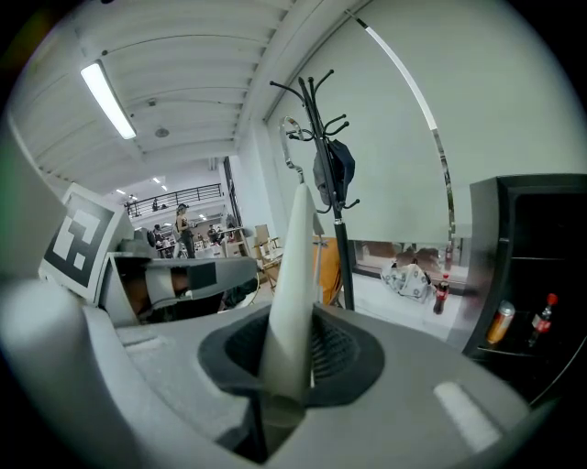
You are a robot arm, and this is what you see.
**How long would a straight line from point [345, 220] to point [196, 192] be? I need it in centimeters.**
675.1 cm.

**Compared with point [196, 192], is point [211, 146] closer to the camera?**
Yes.

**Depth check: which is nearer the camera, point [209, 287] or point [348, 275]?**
Point [209, 287].

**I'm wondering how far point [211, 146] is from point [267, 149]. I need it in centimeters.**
148.9 cm.

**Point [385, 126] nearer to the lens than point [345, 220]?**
Yes.

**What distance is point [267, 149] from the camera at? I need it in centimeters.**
183.4 cm.

